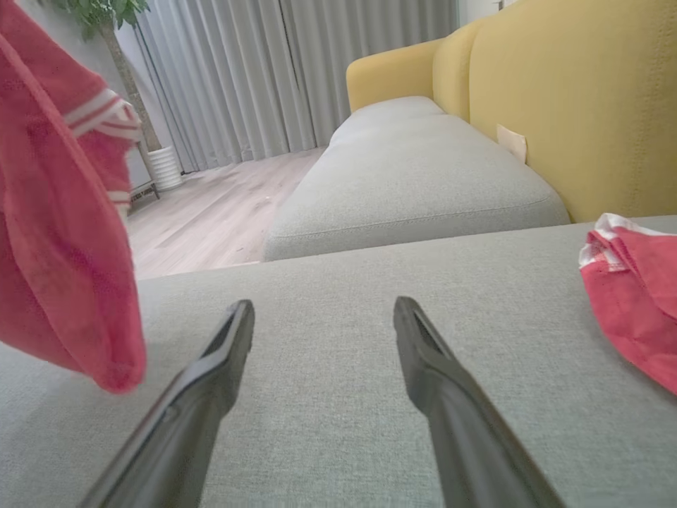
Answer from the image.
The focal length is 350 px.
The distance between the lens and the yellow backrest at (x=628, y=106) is 48.1 centimeters.
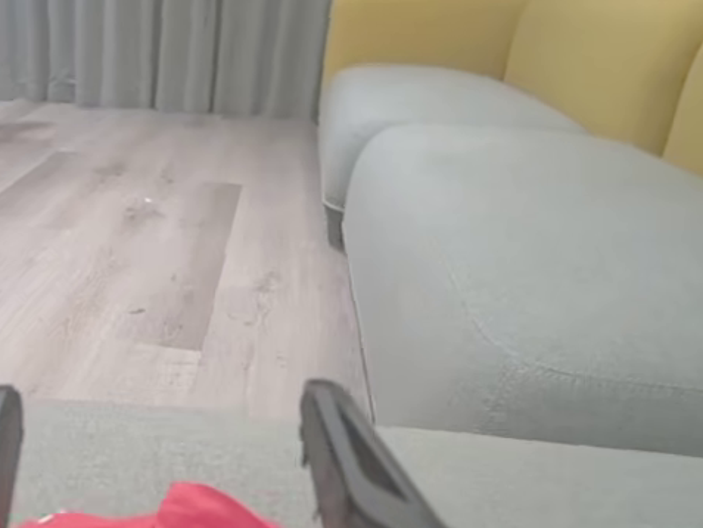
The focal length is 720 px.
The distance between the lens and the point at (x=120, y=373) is 116.5 centimeters.
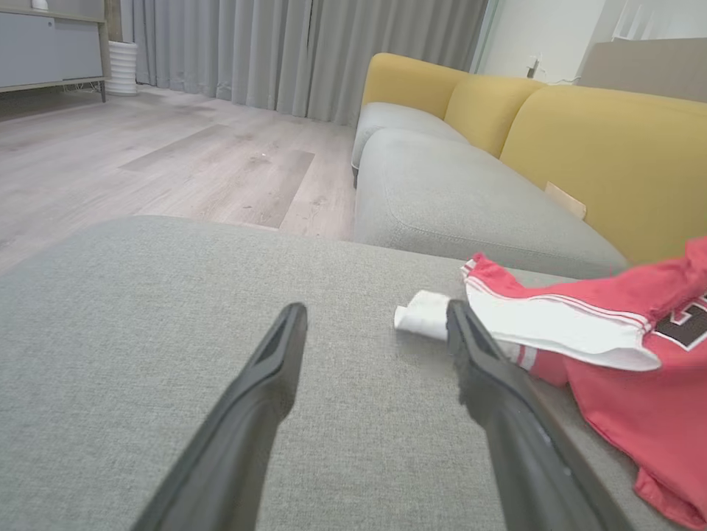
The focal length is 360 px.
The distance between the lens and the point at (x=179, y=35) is 328.5 centimeters.
